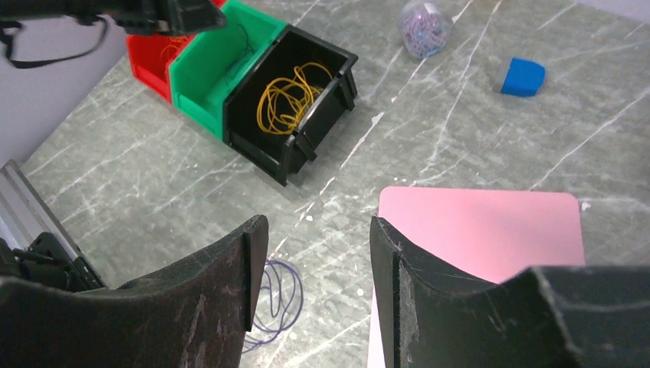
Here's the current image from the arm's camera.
In normalised coordinates running from -1 at the left edge to +1 at the right edge, is the pink clipboard located at x=500, y=231's horizontal coordinate positive or negative?
Positive

Which half of the photo should I crop off to keep the part of the pink clipboard located at x=500, y=231, left or right?
Left

